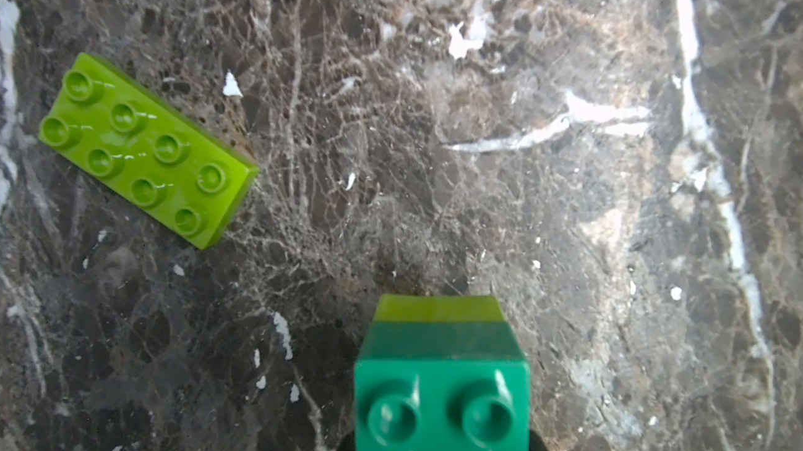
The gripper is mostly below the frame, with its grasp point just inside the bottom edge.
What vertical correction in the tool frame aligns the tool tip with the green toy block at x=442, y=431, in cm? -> A correction of 3 cm up.
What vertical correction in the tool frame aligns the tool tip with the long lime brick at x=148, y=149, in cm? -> A correction of 4 cm up.
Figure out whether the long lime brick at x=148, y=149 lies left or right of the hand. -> My answer: left.
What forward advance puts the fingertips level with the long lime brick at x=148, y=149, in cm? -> About 7 cm along the axis.
